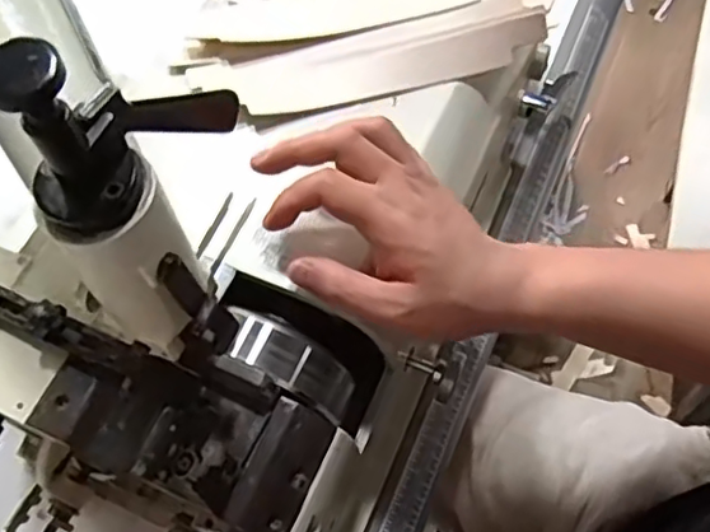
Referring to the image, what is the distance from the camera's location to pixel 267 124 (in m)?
0.484

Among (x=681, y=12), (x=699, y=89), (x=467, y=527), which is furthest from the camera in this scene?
(x=681, y=12)

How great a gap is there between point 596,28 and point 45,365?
572 millimetres

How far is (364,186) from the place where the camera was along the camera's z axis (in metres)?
0.403

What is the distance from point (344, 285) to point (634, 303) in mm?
157

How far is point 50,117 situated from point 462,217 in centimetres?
24.7

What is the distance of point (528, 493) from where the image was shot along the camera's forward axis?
592 mm

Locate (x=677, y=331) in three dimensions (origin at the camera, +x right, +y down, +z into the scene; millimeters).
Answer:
(173, 35, 403)

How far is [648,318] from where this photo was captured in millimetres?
405

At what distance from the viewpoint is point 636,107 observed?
4.915ft

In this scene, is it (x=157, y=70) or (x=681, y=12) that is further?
(x=681, y=12)

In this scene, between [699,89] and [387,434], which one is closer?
[387,434]

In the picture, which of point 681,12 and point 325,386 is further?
point 681,12

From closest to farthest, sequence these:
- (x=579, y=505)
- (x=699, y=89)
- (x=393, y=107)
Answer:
(x=393, y=107)
(x=579, y=505)
(x=699, y=89)

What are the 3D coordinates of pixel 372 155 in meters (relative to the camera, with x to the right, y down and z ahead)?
(0.009, -0.061, 0.411)

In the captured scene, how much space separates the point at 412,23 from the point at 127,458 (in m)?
0.327

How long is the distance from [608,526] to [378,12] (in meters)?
0.397

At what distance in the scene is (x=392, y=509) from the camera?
0.514 m

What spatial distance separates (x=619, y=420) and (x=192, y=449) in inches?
14.19

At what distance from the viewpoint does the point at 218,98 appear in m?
0.334

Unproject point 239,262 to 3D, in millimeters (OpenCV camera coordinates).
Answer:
(-68, -2, 440)

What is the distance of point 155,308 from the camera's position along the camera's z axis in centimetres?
31.8

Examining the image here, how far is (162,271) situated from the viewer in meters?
0.293
